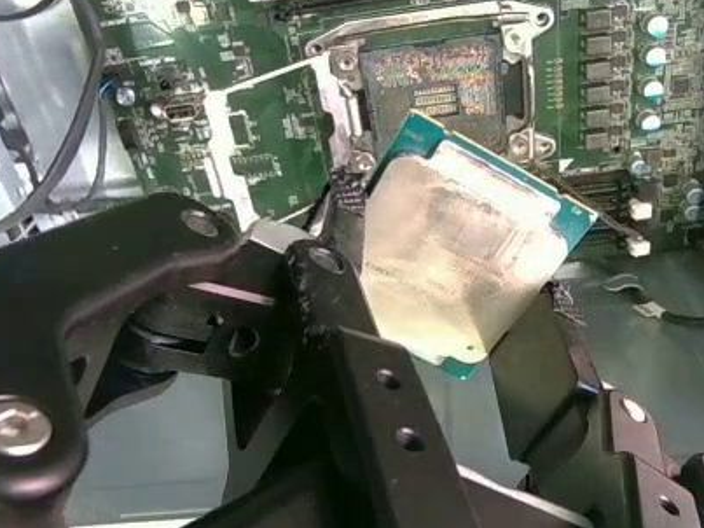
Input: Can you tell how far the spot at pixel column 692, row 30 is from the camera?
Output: about 28 cm
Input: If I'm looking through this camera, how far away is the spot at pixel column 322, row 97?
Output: about 30 cm
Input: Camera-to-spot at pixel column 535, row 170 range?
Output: about 32 cm
